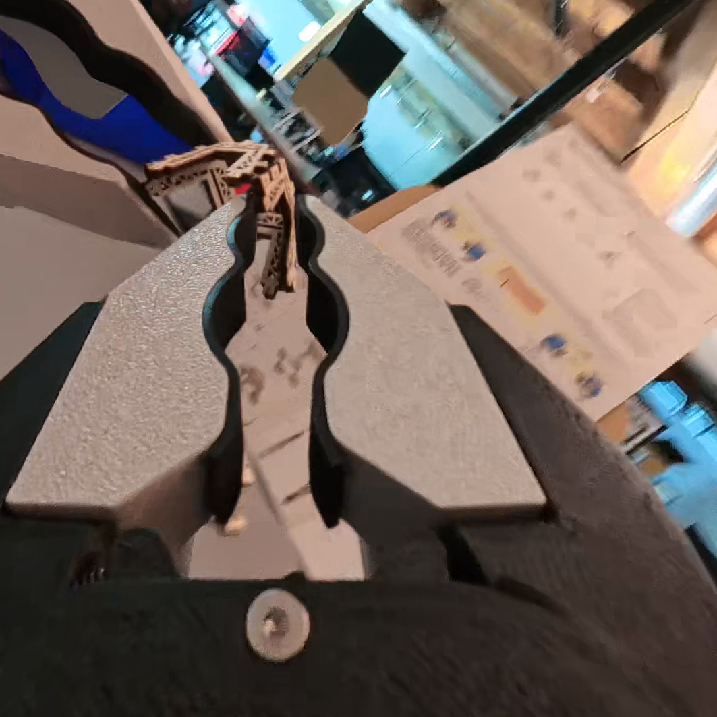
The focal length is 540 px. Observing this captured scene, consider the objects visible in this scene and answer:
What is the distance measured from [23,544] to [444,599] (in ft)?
0.15

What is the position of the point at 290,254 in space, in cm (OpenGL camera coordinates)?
(-1.9, 2.9, -14.0)

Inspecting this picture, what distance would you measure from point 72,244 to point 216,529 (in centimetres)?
26.9

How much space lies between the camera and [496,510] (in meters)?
0.07

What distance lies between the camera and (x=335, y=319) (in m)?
0.10

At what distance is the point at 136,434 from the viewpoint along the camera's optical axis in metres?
0.07

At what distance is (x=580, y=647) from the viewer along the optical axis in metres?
0.06

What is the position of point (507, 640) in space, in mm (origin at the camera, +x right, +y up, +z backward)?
(12, -24, -58)

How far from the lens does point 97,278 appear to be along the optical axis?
0.45 metres

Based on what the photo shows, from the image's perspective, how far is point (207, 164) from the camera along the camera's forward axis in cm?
13.6

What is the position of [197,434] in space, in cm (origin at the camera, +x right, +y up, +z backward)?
(-2.2, -0.9, -7.3)

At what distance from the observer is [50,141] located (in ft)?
0.38

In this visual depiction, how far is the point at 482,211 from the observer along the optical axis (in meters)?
0.64

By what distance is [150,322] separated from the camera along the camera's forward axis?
0.282 ft
